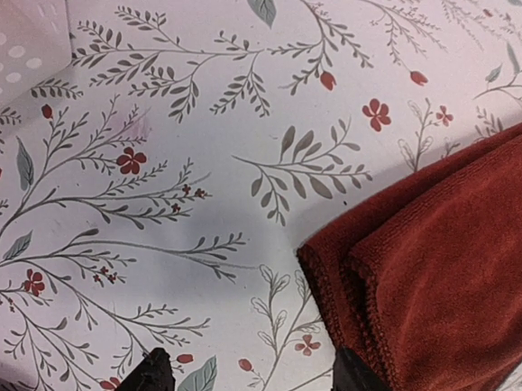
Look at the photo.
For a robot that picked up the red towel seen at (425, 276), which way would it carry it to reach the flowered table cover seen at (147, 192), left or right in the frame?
Left
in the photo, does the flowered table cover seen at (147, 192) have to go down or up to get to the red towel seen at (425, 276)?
Down
